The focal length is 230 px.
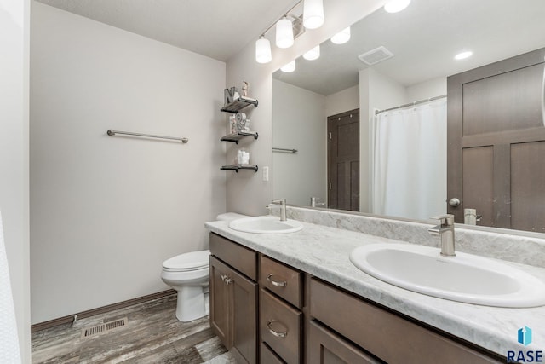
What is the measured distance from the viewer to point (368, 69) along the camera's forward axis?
1291 mm

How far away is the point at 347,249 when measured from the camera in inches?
38.2

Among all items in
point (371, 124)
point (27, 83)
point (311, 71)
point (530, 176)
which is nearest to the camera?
point (27, 83)

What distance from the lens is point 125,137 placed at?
77.8 inches

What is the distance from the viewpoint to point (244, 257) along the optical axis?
1168 millimetres

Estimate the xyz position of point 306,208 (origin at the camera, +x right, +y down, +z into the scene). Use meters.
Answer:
(0.25, 0.19, 1.66)

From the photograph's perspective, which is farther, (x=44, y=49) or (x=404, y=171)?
(x=44, y=49)

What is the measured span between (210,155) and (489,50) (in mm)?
2168

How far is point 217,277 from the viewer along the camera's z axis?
1.45 meters

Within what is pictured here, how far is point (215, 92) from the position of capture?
2.45 metres

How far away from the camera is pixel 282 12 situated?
1.72 meters

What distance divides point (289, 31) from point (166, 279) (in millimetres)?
1974

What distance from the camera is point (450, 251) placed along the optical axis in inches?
32.0

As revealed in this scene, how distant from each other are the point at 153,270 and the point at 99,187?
0.88m

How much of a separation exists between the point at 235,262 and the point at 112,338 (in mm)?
1173

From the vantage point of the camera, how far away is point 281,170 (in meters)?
1.88

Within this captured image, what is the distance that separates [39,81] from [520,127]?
2773mm

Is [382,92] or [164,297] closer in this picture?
[382,92]

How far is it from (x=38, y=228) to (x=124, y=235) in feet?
1.79

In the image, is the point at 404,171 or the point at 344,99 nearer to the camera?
the point at 404,171

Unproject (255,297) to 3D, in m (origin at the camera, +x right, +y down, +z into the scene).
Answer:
(-0.08, 0.55, 1.08)

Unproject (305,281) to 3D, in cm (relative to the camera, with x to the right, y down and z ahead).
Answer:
(12, 38, 86)

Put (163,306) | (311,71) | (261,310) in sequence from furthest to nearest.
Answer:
(163,306) > (311,71) > (261,310)
